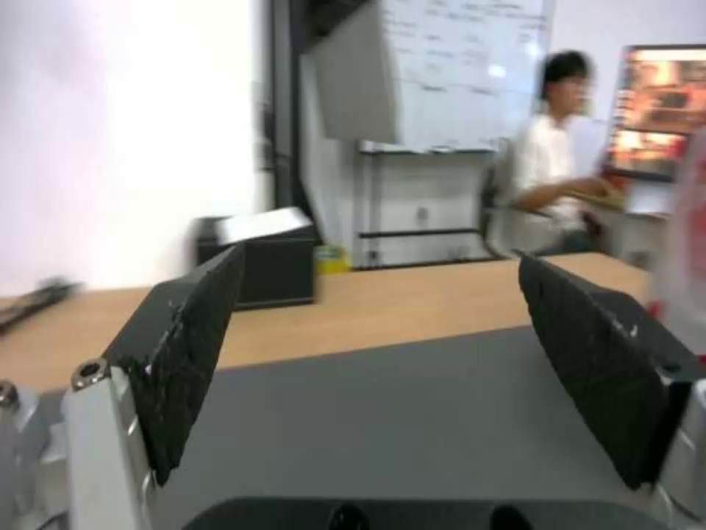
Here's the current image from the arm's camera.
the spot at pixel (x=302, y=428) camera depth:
0.376 m
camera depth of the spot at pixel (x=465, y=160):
3.236 m
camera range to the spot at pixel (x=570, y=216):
1.862 m
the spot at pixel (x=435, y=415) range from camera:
0.402 m
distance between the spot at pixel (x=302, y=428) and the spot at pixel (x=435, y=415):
0.149 m
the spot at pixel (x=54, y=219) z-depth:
0.597 m
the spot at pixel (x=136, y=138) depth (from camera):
0.608 m
